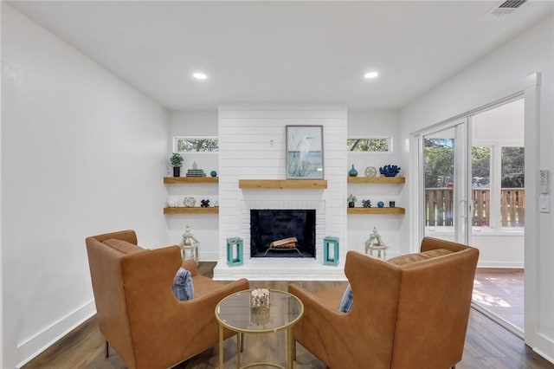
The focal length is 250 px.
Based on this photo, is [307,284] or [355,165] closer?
[307,284]

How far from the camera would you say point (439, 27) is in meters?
2.03

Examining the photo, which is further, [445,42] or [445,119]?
[445,119]

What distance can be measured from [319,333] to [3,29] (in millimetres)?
3103

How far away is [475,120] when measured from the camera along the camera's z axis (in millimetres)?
3363

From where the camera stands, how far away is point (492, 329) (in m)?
2.31

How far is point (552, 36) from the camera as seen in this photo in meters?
1.89

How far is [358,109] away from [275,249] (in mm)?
2845

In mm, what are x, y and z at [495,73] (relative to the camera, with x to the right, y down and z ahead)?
(2133, -1086, 2393)

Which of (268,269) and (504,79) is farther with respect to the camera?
(268,269)

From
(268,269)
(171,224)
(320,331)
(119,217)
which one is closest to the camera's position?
(320,331)

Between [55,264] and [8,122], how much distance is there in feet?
4.03

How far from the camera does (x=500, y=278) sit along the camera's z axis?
10.8 ft

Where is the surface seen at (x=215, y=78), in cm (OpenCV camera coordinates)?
(-76, -130, 301)

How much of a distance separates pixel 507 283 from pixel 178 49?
4747mm

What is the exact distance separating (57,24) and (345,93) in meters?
3.17

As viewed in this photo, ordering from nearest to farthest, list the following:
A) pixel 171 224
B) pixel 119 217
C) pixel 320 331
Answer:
pixel 320 331, pixel 119 217, pixel 171 224

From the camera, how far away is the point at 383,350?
1.26 metres

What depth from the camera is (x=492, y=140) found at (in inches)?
128

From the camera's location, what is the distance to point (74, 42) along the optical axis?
228 centimetres

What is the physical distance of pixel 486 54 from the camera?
2455mm

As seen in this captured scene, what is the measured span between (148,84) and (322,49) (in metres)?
2.29

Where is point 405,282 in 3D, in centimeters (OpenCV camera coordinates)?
(62, 48, 119)
